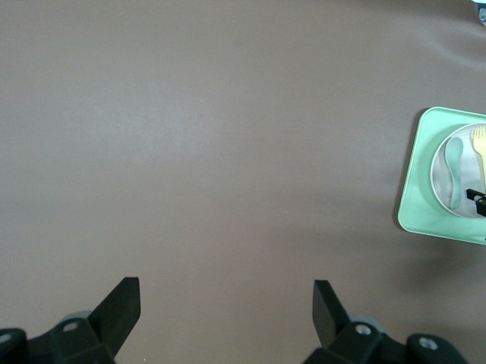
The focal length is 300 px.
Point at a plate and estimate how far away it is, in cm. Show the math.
Pixel: (471, 164)
Edge pixels: (457, 215), (458, 129)
Size in pixels = sqrt((458 - 457)^2 + (215 - 129)^2) = 86 px
Actual size ≈ 18.0 cm
Distance from the camera = focal length * actual size / size in pixels = 300 * 18.0 / 86 = 62.8 cm
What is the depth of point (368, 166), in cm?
62.2
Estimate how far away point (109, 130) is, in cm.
62.0
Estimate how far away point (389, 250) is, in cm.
63.6
